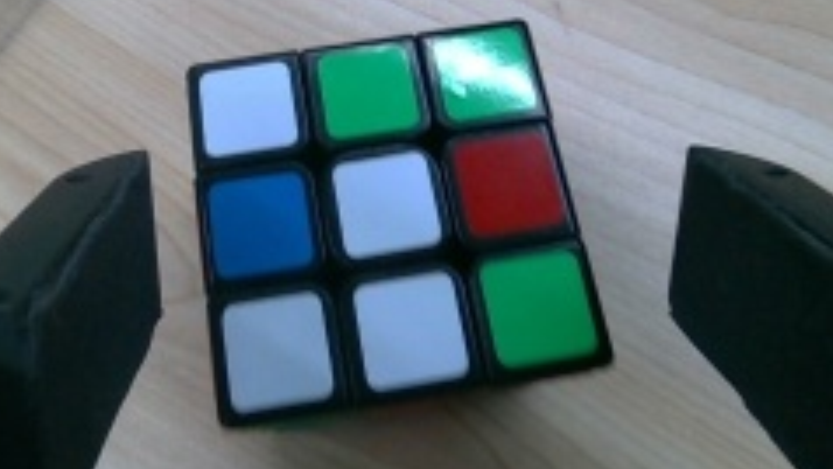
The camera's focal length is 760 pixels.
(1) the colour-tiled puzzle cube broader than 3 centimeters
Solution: Yes.
